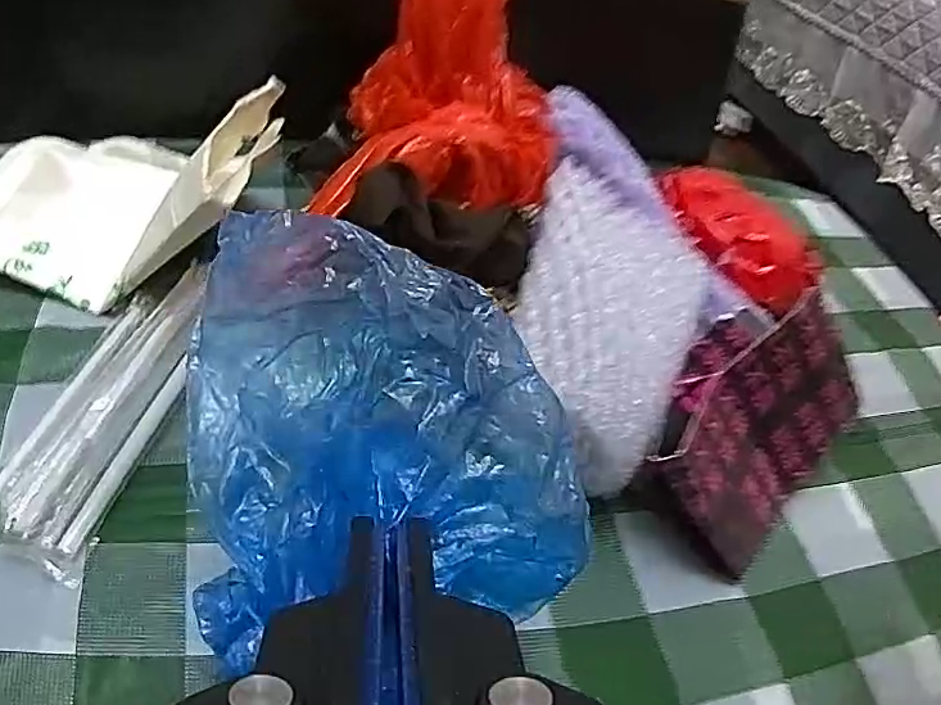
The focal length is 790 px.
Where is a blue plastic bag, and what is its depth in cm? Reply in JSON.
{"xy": [360, 378], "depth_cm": 13.9}
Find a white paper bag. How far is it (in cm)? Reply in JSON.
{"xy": [73, 221], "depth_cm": 28.6}
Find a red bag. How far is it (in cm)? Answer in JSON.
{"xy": [438, 105], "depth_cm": 26.4}
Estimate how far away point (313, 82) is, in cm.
33.8
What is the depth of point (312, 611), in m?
0.097
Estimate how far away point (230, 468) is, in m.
0.142
